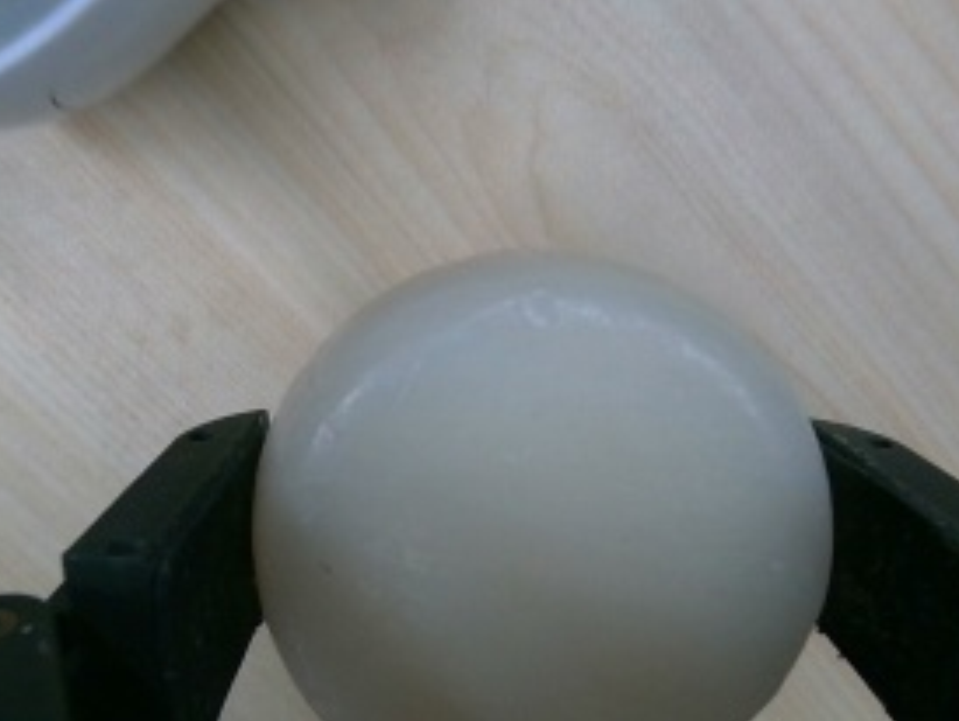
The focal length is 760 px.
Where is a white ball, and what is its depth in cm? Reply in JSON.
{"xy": [547, 516], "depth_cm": 7.4}
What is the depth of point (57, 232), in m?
0.16
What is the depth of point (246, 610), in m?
0.08
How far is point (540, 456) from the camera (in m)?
0.07
